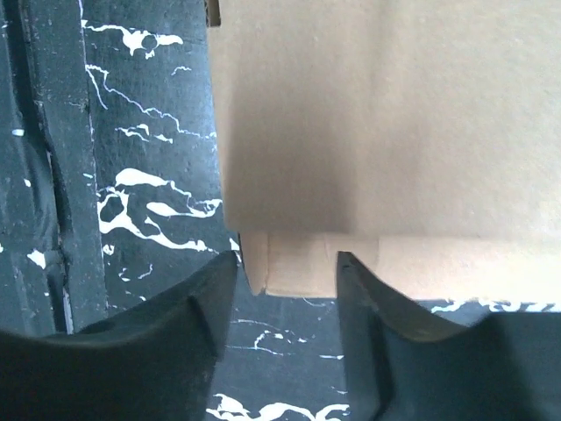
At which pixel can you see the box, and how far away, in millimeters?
(458, 132), 105 millimeters

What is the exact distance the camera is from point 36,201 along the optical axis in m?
0.21

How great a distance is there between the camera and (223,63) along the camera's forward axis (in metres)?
0.10

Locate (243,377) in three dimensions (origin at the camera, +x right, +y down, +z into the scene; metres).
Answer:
(-0.023, 0.104, 0.237)

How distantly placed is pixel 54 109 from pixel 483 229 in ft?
0.65

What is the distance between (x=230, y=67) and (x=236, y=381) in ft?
0.66

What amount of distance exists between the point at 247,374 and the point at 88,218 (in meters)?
0.13

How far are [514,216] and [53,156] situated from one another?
21.2 cm

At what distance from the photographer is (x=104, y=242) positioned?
0.21 m

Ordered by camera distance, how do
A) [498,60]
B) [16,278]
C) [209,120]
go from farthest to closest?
[16,278] → [209,120] → [498,60]

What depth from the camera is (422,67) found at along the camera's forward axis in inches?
3.95

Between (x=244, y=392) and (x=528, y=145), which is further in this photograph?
(x=244, y=392)

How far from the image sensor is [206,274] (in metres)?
0.11

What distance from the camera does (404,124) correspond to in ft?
0.35

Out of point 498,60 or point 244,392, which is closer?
point 498,60

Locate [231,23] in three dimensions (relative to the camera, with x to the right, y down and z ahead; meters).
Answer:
(-0.013, -0.049, 0.101)

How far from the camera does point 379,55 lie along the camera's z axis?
0.10 metres

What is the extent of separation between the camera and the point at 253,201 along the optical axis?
122 mm
